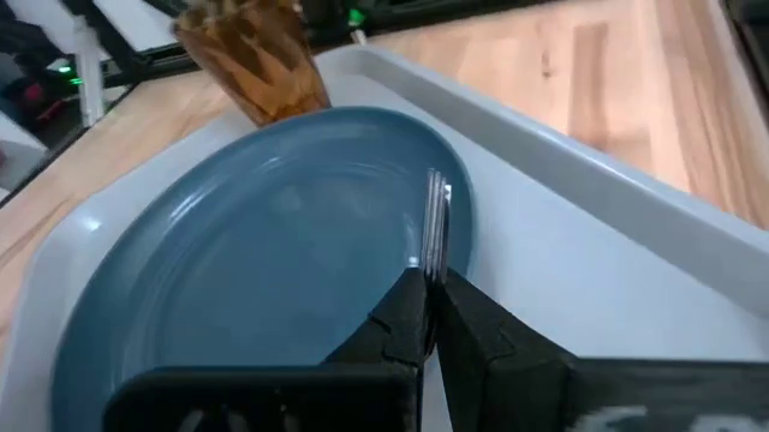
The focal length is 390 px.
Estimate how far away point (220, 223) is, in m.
0.28
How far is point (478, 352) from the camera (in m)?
0.06
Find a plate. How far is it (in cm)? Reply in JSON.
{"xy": [244, 276], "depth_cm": 24.2}
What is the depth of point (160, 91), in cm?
54.9
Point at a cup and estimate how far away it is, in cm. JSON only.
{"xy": [238, 35], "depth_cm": 26.7}
